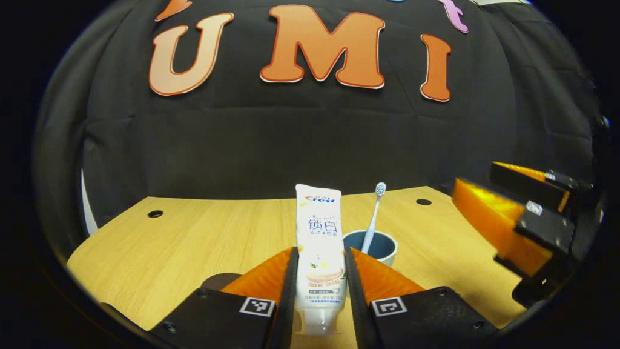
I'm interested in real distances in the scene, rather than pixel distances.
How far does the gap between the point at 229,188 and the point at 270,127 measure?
0.12 metres

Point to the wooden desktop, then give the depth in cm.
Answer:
(175,239), 18.0 cm

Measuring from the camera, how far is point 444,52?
0.785 ft

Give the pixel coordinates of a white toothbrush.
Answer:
(374,215)

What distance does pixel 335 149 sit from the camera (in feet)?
0.93

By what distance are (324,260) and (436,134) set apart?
0.34 meters

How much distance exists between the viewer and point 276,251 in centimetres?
18.5

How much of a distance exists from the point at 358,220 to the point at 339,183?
8.4cm

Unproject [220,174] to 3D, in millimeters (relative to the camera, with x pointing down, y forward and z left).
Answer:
(1, 270, 136)

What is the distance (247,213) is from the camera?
0.853 ft

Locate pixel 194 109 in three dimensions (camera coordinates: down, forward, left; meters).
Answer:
(-0.099, 0.223, 0.163)

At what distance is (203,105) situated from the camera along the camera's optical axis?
223mm

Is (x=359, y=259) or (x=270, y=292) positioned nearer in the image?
(x=270, y=292)

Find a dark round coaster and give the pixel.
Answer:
(218, 281)

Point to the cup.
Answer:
(379,248)

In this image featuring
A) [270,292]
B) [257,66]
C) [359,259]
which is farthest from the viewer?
[257,66]

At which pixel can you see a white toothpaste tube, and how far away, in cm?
[321,245], 11.3 cm

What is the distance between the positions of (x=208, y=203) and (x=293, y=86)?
238mm

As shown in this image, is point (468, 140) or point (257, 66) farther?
point (468, 140)

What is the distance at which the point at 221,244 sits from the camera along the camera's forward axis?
187mm

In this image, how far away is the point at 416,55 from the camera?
0.24 meters

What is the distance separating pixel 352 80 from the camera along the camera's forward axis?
245 mm
